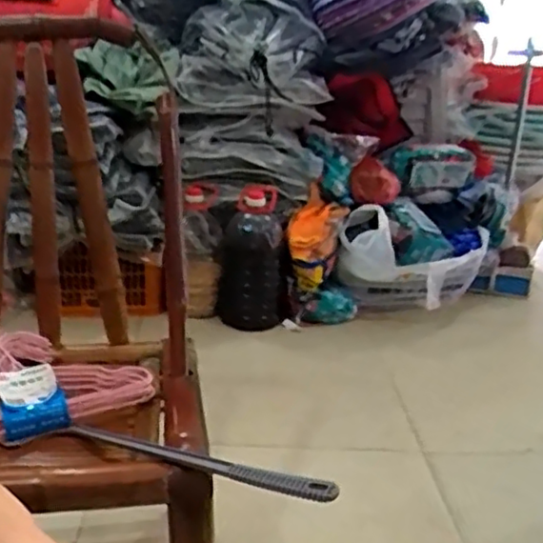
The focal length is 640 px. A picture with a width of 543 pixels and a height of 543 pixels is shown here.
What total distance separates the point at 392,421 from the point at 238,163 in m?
0.77

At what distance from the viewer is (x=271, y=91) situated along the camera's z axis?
1642mm

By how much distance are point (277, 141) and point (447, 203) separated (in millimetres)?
499

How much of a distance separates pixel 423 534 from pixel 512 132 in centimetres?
132.4

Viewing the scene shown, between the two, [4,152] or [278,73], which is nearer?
[4,152]

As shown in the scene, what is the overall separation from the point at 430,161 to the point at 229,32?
63.9 cm

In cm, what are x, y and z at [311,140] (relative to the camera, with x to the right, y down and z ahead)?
(10.0, -33.8, 172.1)

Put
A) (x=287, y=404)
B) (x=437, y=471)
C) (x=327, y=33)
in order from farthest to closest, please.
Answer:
(x=327, y=33)
(x=287, y=404)
(x=437, y=471)

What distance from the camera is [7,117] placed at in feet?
2.84

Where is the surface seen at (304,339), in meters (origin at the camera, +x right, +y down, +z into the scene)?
(0.081, 0.172, 1.622)

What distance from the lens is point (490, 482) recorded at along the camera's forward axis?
1.15m

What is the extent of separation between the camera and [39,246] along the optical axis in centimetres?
89.2

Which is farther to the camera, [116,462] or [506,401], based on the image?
[506,401]

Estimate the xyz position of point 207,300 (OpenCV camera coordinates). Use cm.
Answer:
(-17.4, 7.9, 172.8)

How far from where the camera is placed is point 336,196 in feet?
5.81

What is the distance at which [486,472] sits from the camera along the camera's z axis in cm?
117.6

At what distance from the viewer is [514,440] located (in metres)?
1.33

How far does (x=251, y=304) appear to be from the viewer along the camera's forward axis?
1.64 m

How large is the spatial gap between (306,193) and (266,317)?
330 mm

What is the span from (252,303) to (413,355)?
0.41 metres

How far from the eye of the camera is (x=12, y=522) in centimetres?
26.7

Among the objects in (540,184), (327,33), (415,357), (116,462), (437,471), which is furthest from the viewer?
(540,184)
